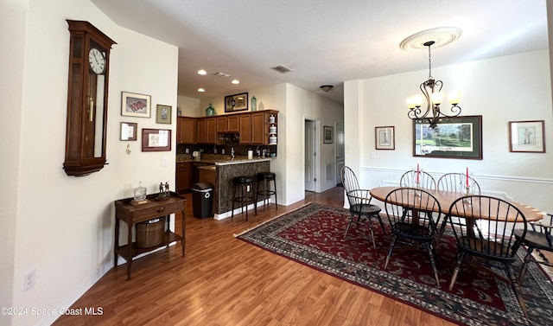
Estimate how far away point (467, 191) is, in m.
2.547
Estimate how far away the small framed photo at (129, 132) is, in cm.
249.6
